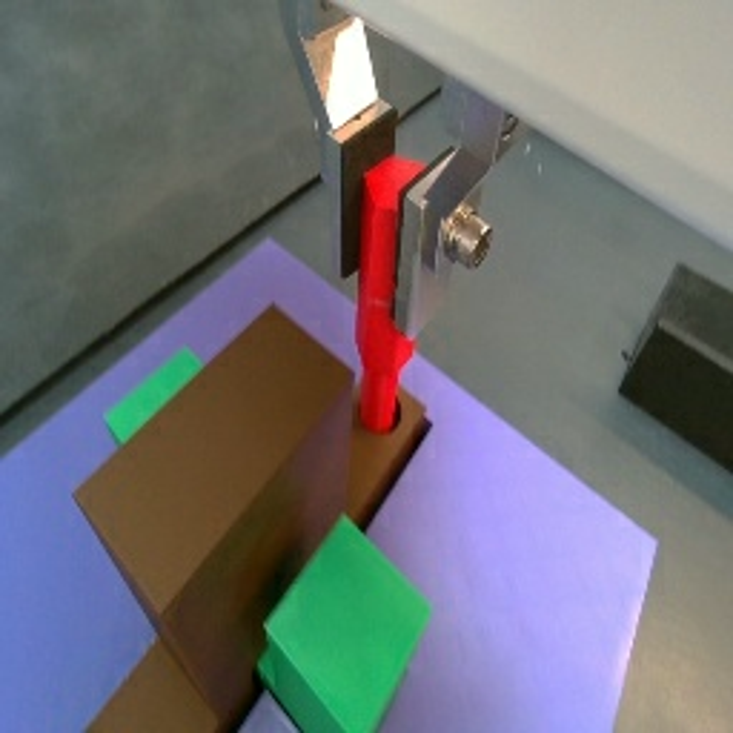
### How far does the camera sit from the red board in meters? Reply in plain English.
I can't answer that: there isn't a red board in the photo.

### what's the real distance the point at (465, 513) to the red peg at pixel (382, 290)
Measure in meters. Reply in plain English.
My estimate is 0.08m.

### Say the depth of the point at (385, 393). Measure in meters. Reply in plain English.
That's 0.18m.

